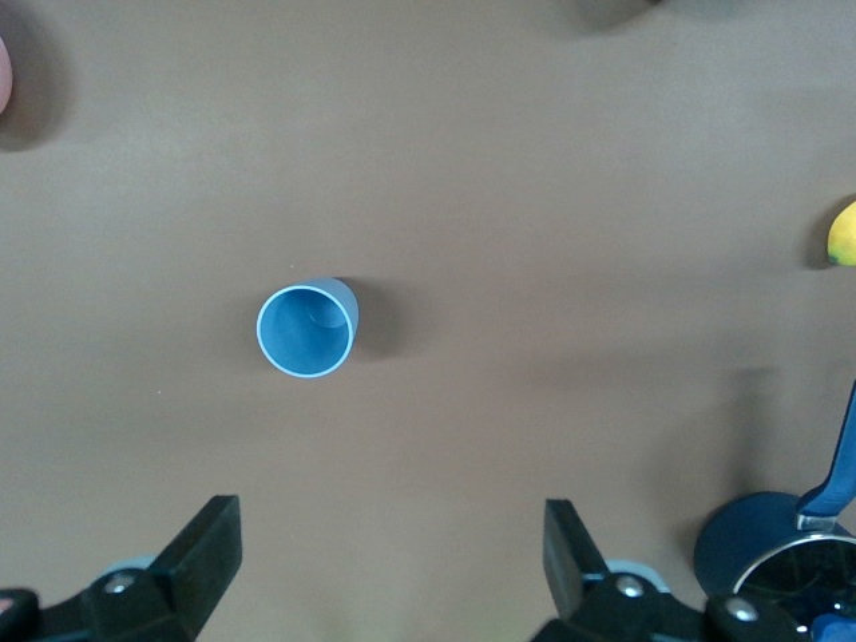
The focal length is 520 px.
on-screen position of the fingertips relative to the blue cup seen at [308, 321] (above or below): below
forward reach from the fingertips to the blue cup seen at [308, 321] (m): 0.36
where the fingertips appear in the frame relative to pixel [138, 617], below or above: above
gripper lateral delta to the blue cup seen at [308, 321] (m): 0.11 left
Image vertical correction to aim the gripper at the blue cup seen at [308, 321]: up
